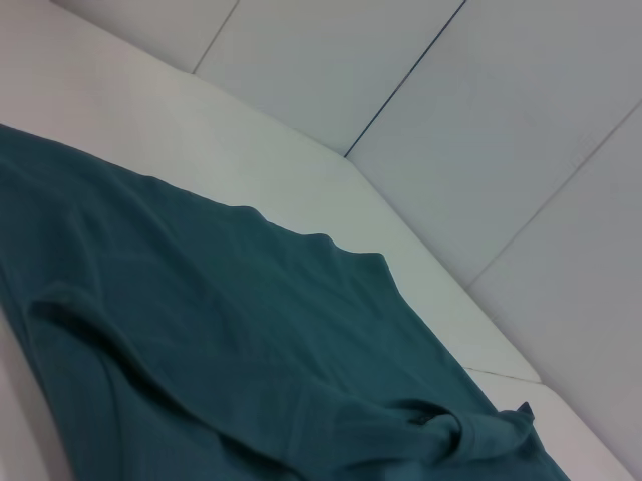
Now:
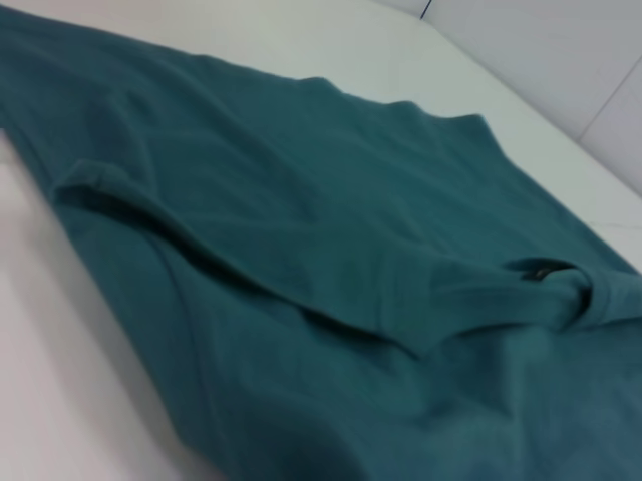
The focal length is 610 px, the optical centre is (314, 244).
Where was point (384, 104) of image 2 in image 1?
[302, 236]
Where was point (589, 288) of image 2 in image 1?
[459, 432]
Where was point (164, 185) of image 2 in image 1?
[108, 302]
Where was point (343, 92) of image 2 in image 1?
[267, 222]
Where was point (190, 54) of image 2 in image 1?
[139, 175]
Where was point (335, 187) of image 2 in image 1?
[255, 314]
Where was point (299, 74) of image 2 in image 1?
[231, 201]
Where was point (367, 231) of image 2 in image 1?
[279, 359]
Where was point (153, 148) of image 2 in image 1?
[102, 265]
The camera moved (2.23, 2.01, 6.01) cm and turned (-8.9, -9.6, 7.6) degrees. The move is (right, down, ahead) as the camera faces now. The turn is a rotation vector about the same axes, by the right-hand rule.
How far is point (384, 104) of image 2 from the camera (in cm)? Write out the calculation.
Match in image 1: (302, 236)
Lens distortion: small
Without the rotation = (302, 236) rotated by (8.9, 9.6, -7.6) degrees = (398, 135)
Parallax in y = 135 - 104 = 31 px
Pixels from centre = 135 - 244 = -109 px
Depth = (focal length * move down - pixels from centre * move ahead) / parallax = (610 * 2.01 - (-109) * 6.01) / 31 = (1226.1 - (-655.09)) / 31 = 1881.19 / 31 = 60.7 cm
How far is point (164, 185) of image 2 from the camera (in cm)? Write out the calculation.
Match in image 1: (108, 302)
Lens distortion: small
Without the rotation = (108, 302) rotated by (8.9, 9.6, -7.6) degrees = (220, 226)
Parallax in x = 220 - 164 = 56 px
Pixels from centre = 220 - 314 = -94 px
Depth = (focal length * move right - pixels from centre * move ahead) / parallax = (610 * 2.23 - (-94) * 6.01) / 56 = (1360.3 - (-564.94)) / 56 = 1925.24 / 56 = 34.4 cm
